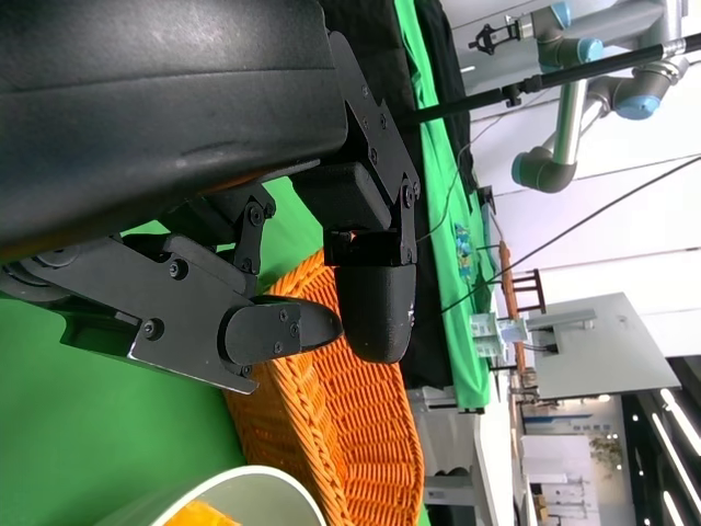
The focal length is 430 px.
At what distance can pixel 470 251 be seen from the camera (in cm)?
104.3

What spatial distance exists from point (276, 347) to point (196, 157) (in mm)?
61

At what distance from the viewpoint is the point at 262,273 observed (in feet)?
1.287

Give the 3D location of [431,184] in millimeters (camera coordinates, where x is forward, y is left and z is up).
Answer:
(841, -142, 154)

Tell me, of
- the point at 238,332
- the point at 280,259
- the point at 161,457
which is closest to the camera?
the point at 238,332

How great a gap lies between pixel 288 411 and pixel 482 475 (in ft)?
3.385

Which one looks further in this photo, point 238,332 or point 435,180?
point 435,180

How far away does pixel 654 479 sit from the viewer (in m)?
4.345

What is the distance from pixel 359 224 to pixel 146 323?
63 mm

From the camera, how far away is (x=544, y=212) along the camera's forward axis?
1.840 m

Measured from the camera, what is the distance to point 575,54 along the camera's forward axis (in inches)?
44.32

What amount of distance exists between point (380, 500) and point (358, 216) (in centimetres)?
39.7

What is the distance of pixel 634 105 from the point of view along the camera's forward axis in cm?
130.6

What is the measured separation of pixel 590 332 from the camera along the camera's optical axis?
4.543 ft

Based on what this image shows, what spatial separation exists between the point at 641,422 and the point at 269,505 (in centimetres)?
547.8

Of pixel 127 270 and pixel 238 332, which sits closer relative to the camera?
pixel 127 270

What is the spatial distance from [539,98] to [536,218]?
0.513 meters

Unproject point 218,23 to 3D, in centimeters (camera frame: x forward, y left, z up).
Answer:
(6.7, 2.2, 3.8)

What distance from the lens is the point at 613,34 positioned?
4.184ft

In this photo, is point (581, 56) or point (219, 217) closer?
point (219, 217)

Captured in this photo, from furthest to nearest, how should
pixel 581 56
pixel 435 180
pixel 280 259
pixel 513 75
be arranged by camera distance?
pixel 513 75 → pixel 581 56 → pixel 435 180 → pixel 280 259

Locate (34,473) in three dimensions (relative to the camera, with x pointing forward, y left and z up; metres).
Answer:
(0.200, 0.152, -0.099)

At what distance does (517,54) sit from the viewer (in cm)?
134.6
